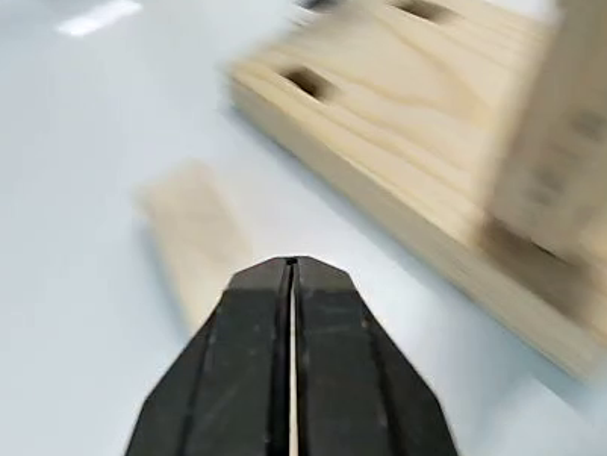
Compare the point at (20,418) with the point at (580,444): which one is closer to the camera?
Looking at the point at (20,418) and the point at (580,444), the camera sits closer to the point at (580,444).
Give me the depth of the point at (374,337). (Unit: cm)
In this image, the depth of the point at (374,337) is roughly 7.0 centimetres.
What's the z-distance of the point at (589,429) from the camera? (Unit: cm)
The estimated depth of the point at (589,429) from the camera is 15.1 centimetres.
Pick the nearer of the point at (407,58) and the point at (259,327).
Between the point at (407,58) and the point at (259,327), the one that comes first in depth is the point at (259,327).
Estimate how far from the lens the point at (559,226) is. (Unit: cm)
The range from the camera to the point at (559,226) is 15.6 centimetres.
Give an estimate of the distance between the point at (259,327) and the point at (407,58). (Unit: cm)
The vector from the point at (259,327) to the point at (407,58) has a length of 21.5 centimetres.
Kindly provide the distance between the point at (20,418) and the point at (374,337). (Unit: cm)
Taking depth into account, the point at (20,418) and the point at (374,337) are 17.6 centimetres apart.
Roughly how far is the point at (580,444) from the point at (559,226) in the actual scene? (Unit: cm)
Measured point to point, the point at (580,444) and the point at (559,226) are 7.0 centimetres apart.
